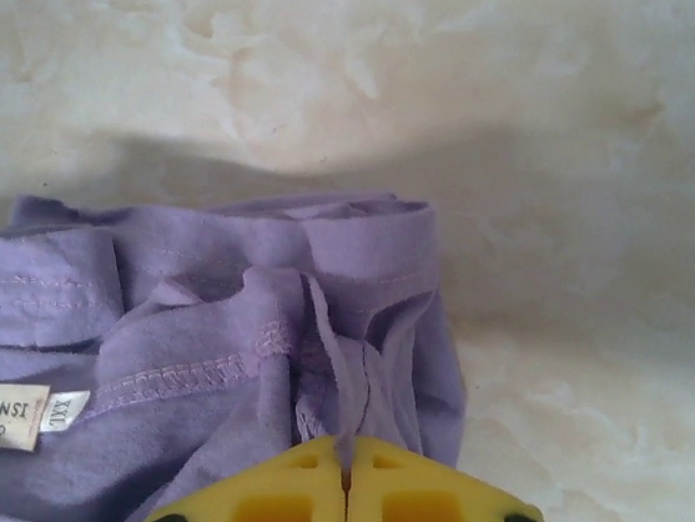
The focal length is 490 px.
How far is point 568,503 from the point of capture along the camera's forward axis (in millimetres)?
147

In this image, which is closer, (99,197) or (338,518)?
(338,518)

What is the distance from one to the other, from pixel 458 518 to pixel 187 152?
16.1 centimetres

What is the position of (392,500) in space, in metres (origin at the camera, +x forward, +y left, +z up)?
(0.070, -0.006, -0.034)

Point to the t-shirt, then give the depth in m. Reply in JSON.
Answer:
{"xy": [190, 334], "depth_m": 0.126}

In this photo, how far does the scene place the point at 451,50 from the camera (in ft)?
0.53

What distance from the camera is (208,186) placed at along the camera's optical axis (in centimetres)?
18.3

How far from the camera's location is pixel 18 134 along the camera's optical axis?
208 mm

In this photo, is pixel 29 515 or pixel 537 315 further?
pixel 537 315

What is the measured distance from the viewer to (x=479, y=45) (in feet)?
0.52

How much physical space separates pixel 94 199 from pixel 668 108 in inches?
8.00

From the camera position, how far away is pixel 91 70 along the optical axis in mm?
199

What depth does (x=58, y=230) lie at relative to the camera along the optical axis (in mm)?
138

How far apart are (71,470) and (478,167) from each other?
14.2 cm

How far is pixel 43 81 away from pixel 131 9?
0.165 feet

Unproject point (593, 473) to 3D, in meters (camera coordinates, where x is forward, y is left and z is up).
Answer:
(0.146, -0.074, -0.064)

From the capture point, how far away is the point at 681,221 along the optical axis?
5.61 inches

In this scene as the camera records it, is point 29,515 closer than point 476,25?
Yes
